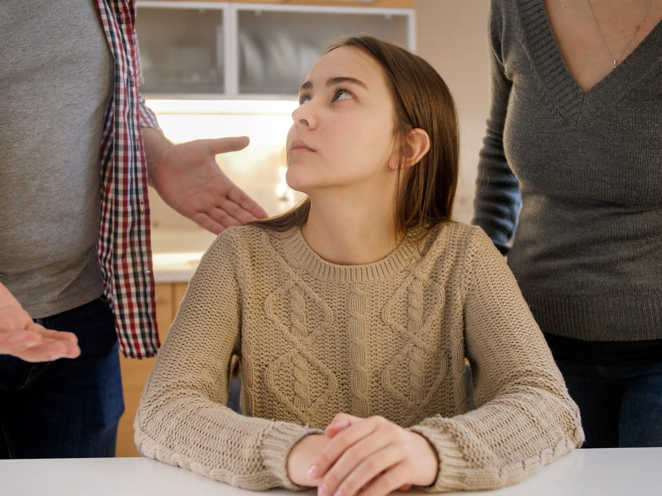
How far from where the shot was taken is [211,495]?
0.69 meters

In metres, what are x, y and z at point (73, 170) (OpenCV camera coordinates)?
(-0.40, -0.12, 1.00)

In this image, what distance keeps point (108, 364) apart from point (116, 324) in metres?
0.09

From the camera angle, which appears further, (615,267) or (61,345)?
(615,267)

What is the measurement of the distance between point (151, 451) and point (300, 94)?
0.67m

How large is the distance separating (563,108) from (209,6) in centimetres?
184

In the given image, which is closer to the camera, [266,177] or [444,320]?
[444,320]

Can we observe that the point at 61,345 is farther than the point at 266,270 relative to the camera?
No

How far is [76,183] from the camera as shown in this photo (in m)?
1.01

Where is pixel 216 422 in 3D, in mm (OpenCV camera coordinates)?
(-138, 211, 781)

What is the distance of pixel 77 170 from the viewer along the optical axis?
1.01 m

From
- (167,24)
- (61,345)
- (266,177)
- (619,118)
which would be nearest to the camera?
(61,345)

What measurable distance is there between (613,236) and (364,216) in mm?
400

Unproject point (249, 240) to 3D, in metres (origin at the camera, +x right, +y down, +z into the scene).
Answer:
(-0.14, -0.01, 1.10)

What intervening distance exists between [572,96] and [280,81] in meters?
1.77

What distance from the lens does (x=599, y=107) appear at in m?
1.04

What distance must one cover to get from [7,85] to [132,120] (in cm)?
19

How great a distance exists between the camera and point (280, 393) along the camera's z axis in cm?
101

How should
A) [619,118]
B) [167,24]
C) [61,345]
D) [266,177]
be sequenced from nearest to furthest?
1. [61,345]
2. [619,118]
3. [167,24]
4. [266,177]

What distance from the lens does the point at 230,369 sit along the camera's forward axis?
1087 mm

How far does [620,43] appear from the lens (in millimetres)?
1055

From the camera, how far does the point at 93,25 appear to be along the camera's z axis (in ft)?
3.34

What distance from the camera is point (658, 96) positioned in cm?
100
